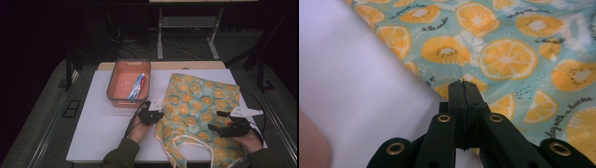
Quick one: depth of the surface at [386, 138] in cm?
11.3
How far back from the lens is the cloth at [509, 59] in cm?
13.4
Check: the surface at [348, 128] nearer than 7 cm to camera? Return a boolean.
false
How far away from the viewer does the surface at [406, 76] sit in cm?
14.0
